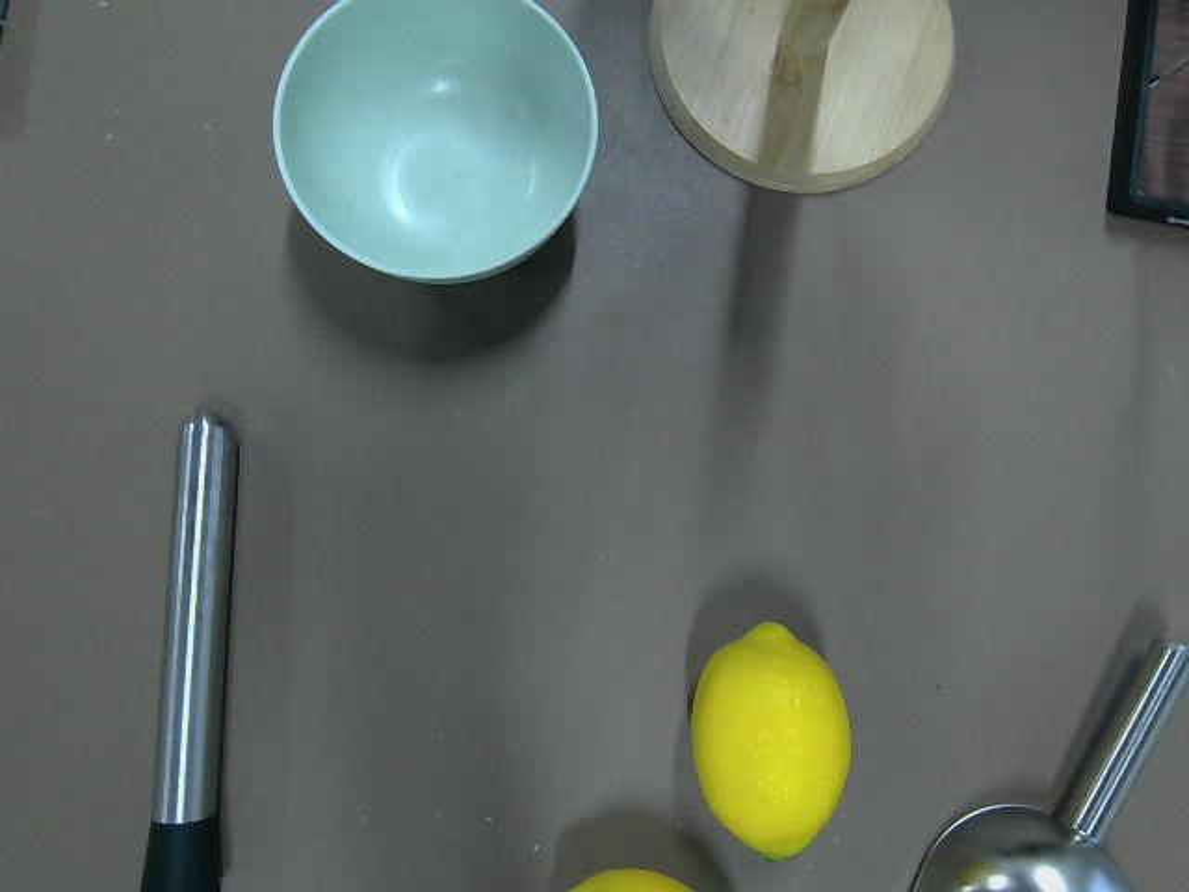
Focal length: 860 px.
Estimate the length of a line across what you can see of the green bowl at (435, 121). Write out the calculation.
True size ~ 13.2 cm
Opposite edges: (274, 141), (595, 141)
Size in the image = 595 - 274 = 321 px
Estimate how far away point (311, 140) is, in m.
0.369
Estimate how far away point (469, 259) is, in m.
0.394
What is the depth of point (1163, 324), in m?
0.416
